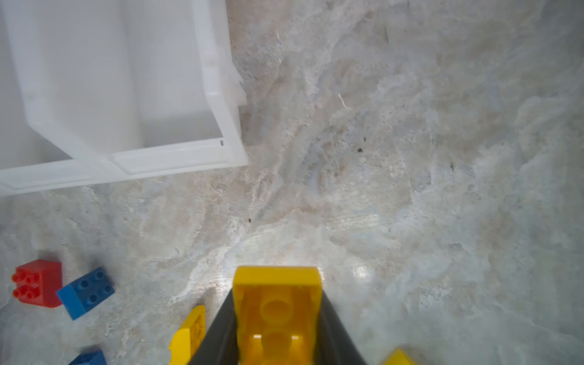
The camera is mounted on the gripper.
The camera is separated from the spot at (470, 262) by 18.4 centimeters.
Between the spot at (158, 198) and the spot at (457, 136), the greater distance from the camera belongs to the spot at (158, 198).
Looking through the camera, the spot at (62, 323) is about 24.3 centimeters away.
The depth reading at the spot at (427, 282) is 19.0 centimeters.
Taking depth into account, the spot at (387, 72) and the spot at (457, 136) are 7.9 centimeters apart.
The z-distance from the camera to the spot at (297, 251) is 20.1 centimeters.
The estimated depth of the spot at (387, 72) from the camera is 17.7 centimeters.
